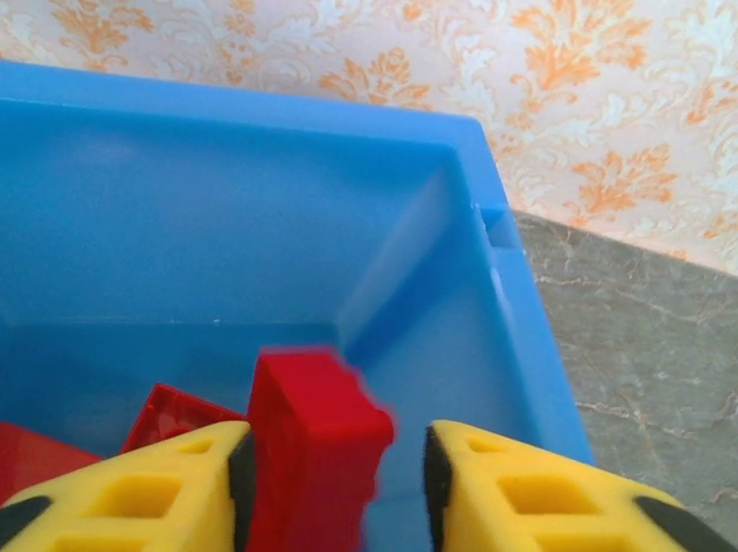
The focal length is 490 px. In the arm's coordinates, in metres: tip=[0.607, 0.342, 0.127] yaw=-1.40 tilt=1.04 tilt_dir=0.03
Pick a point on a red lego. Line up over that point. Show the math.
Red lego: at (324, 437)
Going straight down, the gripper lands at: (341, 443)
Error right in the image ~ -0.003 m
Error up in the image ~ 0.001 m
Image right, in the arm's axes = (cos(yaw), sin(yaw)) = (cos(-1.40), sin(-1.40)) = (0.170, -0.985)
Image up, in the arm's axes = (-sin(yaw), cos(yaw)) = (0.985, 0.170)
Move = error right * image right + error up * image up = -0.003 * (0.170, -0.985) + 0.001 * (0.985, 0.170) = (0.000, 0.003) m
Goal = tip + move = (0.607, 0.342) + (0.000, 0.003) = (0.607, 0.345) m
Distance to move = sqrt(0.000**2 + 0.003**2) = 0.003 m
Lined up already (within 0.02 m)? 0.003 < 0.02, so yes
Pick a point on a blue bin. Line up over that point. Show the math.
Blue bin: at (136, 233)
Going straight down, the gripper lands at: (341, 443)
Error right in the image ~ -0.053 m
Error up in the image ~ 0.063 m
Image right, in the arm's axes = (cos(yaw), sin(yaw)) = (cos(-1.40), sin(-1.40)) = (0.170, -0.985)
Image up, in the arm's axes = (-sin(yaw), cos(yaw)) = (0.985, 0.170)
Move = error right * image right + error up * image up = -0.053 * (0.170, -0.985) + 0.063 * (0.985, 0.170) = (0.053, 0.063) m
Goal = tip + move = (0.607, 0.342) + (0.053, 0.063) = (0.660, 0.405) m
Distance to move = sqrt(0.053**2 + 0.063**2) = 0.082 m
Lined up already (within 0.02 m)? 0.082 >= 0.02, so no
